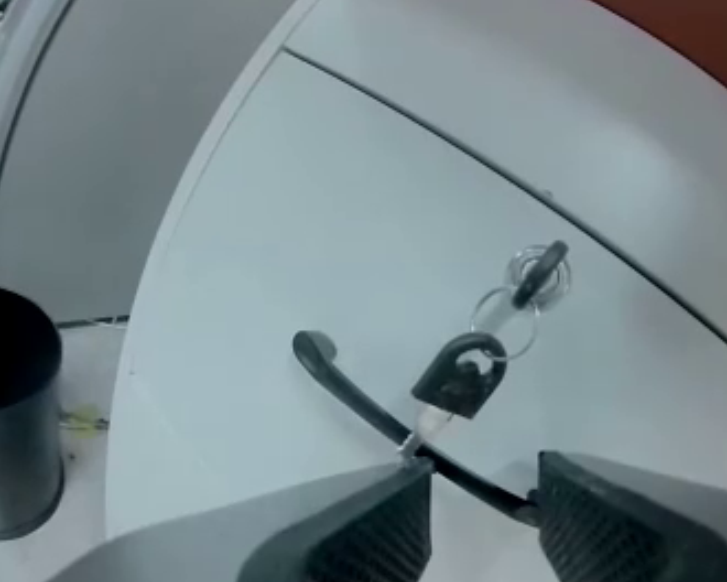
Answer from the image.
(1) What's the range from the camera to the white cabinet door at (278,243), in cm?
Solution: 13.8 cm
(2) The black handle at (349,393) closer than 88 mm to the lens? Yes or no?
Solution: no
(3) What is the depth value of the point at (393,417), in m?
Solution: 0.118 m
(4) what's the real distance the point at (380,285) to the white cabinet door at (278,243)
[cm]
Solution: 4.7 cm
